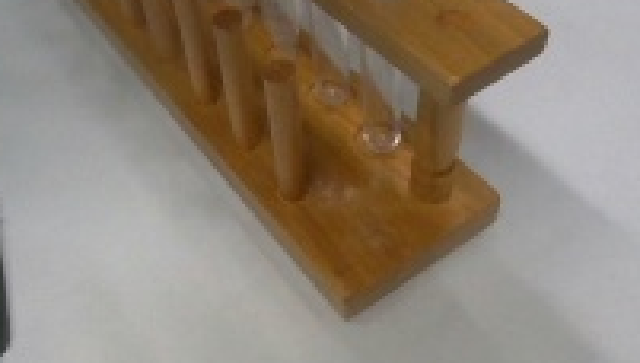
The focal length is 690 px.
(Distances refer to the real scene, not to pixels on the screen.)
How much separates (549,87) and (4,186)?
0.738 feet

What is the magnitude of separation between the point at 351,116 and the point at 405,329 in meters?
0.08

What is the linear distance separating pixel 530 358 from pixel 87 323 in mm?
143

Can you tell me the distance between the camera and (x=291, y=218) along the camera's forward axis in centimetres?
23.6

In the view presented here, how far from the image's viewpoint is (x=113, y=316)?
228 millimetres

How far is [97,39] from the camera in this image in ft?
1.06

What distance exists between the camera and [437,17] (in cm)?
19.0

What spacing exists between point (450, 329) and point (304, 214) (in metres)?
0.06

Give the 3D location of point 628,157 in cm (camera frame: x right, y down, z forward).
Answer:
(11.6, -0.9, 26.9)

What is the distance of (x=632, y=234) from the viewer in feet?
0.81

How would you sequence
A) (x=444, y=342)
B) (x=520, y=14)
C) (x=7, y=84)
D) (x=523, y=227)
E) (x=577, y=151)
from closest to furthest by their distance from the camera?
(x=520, y=14) < (x=444, y=342) < (x=523, y=227) < (x=577, y=151) < (x=7, y=84)

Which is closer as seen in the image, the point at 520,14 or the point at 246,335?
the point at 520,14

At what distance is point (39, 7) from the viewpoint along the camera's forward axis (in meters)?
0.34

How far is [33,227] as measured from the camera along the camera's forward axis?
0.25 meters

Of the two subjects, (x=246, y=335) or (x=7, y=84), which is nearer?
(x=246, y=335)

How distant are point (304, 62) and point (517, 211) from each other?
0.334 feet

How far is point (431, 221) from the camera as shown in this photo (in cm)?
23.4

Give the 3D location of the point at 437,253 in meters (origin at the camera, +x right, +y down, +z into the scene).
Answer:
(0.039, 0.024, 0.236)

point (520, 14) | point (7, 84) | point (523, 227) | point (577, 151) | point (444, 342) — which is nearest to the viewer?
point (520, 14)

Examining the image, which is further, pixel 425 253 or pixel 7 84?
pixel 7 84

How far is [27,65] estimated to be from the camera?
0.31 meters

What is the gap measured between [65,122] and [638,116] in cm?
23.4

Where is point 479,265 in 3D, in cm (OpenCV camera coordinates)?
(5.3, 2.9, 23.9)
